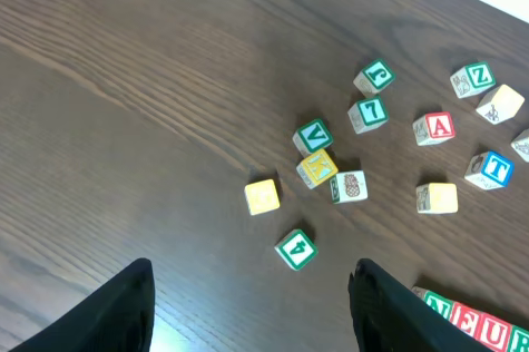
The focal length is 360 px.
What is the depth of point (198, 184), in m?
0.402
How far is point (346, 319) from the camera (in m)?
0.377
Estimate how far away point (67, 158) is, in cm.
40.1
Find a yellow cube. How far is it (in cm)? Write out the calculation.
Location: (261, 191)
Edges: (248, 200), (277, 193)
Apparent span = √((277 - 248)² + (200 - 193)²) = 30 px
Real span ≈ 3.1 cm
Distance = focal length × real span / apparent span = 360 × 3.1 / 30 = 37.2 cm
